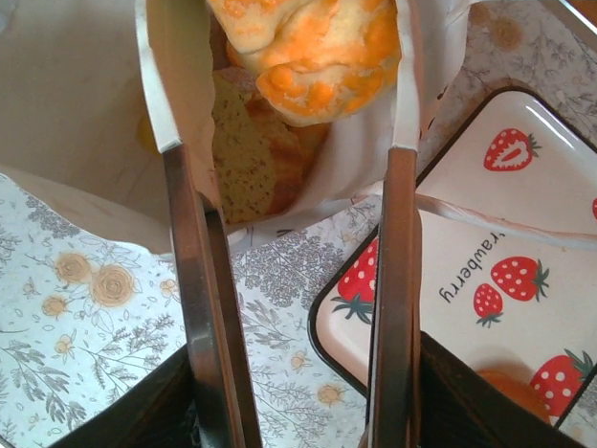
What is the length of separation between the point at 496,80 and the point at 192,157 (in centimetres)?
42.5

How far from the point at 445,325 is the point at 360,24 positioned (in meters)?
0.337

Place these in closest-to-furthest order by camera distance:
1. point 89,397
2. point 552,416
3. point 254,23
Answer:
point 254,23
point 89,397
point 552,416

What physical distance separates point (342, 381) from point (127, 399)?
0.333 meters

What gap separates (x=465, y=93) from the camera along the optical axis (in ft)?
1.326

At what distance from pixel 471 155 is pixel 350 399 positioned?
28.0cm

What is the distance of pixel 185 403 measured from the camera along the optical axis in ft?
0.239

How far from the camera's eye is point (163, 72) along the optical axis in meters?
0.100

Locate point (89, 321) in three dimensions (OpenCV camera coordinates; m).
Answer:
(-0.197, 0.091, 0.348)

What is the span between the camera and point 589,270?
39.4cm

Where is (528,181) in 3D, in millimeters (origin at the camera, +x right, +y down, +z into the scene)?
(248, -46, 397)

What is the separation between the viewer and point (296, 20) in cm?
11.0

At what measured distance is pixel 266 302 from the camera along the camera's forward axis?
0.364 m

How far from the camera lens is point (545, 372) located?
0.379 meters

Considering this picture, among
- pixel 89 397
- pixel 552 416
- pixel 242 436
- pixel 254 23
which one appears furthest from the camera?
pixel 552 416

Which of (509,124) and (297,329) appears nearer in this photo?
(297,329)

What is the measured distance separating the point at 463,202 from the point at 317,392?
0.244 metres

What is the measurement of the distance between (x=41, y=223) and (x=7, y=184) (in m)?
0.050

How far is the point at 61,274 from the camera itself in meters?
0.349

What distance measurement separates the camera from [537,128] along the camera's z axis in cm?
40.3

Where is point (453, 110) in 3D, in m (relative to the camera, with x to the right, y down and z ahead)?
(0.167, -0.122, 0.401)

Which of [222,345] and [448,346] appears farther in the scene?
[448,346]

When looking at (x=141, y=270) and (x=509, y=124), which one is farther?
(x=509, y=124)
